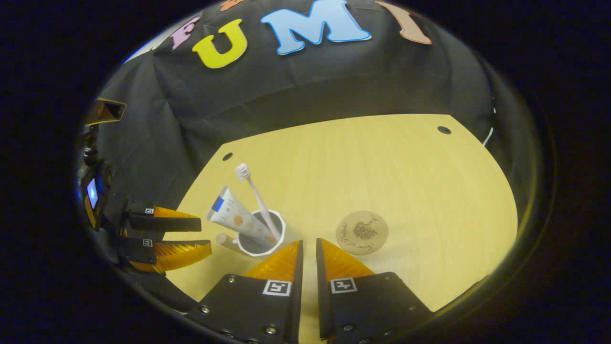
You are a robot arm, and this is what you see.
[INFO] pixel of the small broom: no small broom in view
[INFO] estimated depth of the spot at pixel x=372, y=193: 28 centimeters
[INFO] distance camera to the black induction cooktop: black induction cooktop not found
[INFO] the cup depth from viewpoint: 19 centimeters
